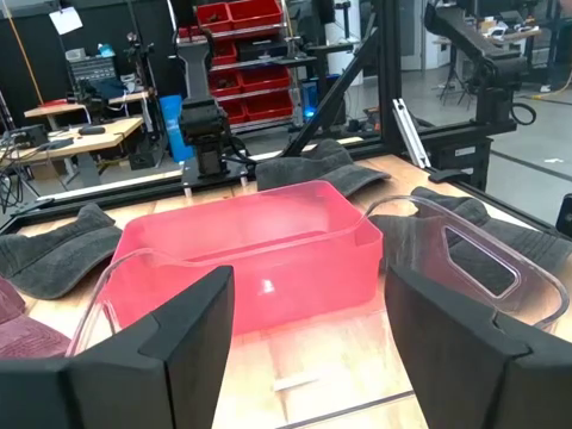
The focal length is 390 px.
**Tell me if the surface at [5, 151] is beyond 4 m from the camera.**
No

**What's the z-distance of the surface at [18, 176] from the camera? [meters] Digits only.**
1.75

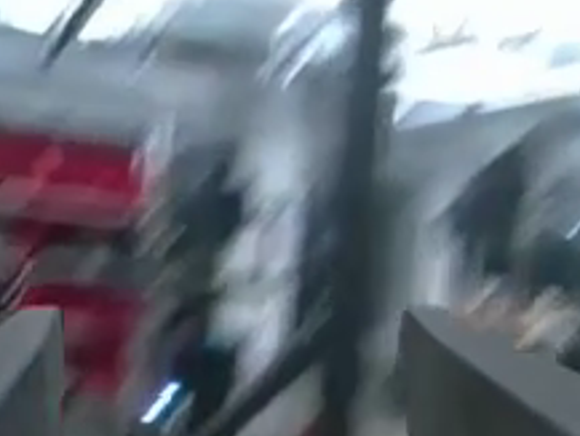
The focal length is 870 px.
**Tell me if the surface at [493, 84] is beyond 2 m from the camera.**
Yes

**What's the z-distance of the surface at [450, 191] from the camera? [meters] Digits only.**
3.59

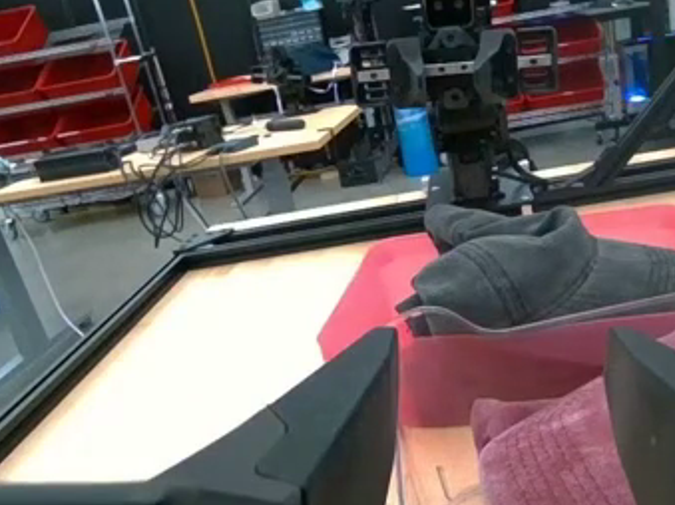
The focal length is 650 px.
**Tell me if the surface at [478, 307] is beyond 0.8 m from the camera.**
No

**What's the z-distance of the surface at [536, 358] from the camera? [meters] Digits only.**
0.36

